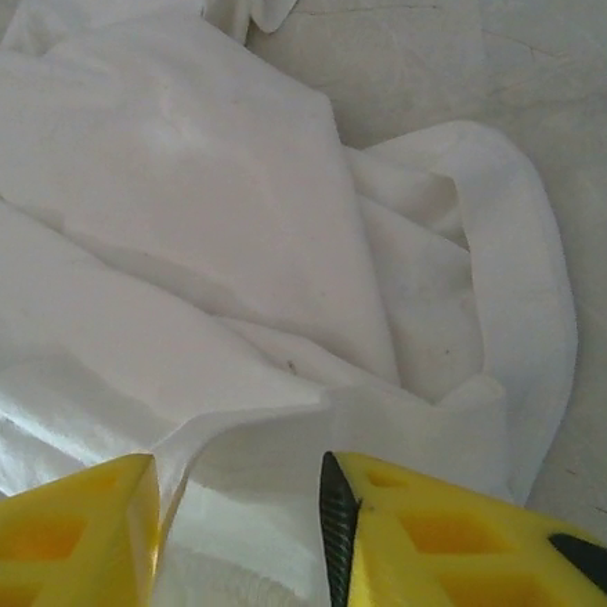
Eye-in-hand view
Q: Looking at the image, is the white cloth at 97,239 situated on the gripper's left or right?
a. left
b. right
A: a
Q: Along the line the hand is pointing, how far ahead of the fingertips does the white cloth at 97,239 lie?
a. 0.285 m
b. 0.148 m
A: b
